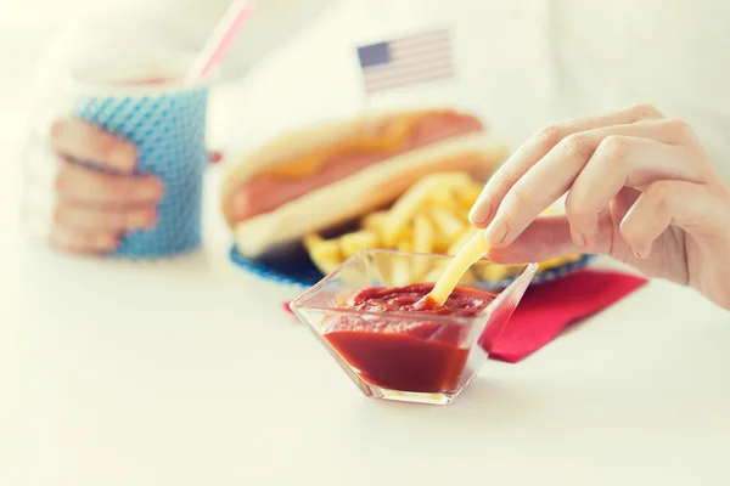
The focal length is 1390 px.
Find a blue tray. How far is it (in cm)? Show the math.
Pixel: (313, 275)
Endpoints: (232, 260), (585, 265)
Size in the image = sqrt((585 - 232)^2 + (265 - 260)^2) = 353 px
Actual size: about 17.7 cm
Depth = focal length * actual size / size in the image = 1390 * 17.7 / 353 = 69.7 cm
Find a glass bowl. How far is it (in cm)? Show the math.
Pixel: (406, 334)
Endpoints: (292, 310), (497, 334)
Size in the image = sqrt((497 - 292)^2 + (334 - 310)^2) = 206 px
Actual size: about 8.2 cm
Depth = focal length * actual size / size in the image = 1390 * 8.2 / 206 = 55.3 cm
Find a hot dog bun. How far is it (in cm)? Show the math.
Pixel: (348, 186)
Endpoints: (224, 210), (499, 142)
Size in the image = sqrt((499 - 224)^2 + (210 - 142)^2) = 283 px
Actual size: about 15.1 cm
Depth = focal length * actual size / size in the image = 1390 * 15.1 / 283 = 74.2 cm
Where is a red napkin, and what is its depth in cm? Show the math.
Pixel: (559, 309)
Endpoints: (286, 309), (641, 277)
Size in the image = sqrt((641 - 286)^2 + (309 - 277)^2) = 356 px
Actual size: about 16.8 cm
Depth = focal length * actual size / size in the image = 1390 * 16.8 / 356 = 65.6 cm
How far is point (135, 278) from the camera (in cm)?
73.2
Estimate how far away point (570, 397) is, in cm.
57.2
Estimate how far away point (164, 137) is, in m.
0.729
